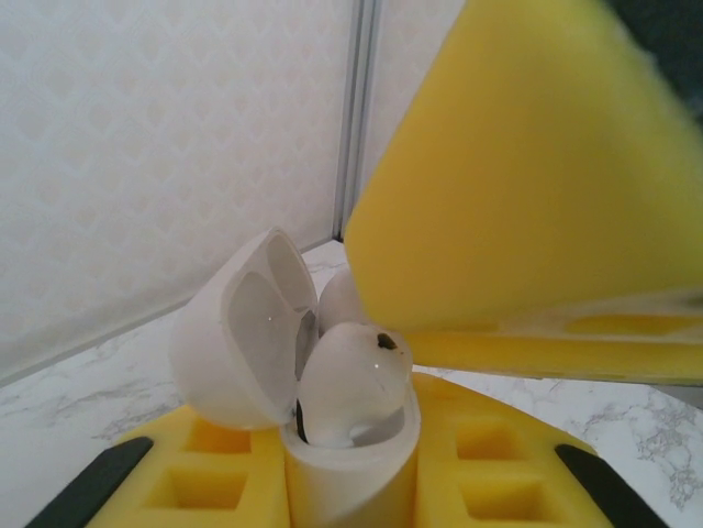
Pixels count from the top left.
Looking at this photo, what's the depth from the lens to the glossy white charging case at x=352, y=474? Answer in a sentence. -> I'd estimate 5.8 centimeters.
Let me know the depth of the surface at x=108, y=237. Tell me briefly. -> 52.3 centimeters or so.
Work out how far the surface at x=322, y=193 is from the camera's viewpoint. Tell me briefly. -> Around 83.6 centimeters.
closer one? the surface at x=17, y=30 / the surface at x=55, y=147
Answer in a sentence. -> The surface at x=17, y=30 is the nearer one.
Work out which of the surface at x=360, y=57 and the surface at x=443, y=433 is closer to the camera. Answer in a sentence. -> The surface at x=443, y=433 is nearer.
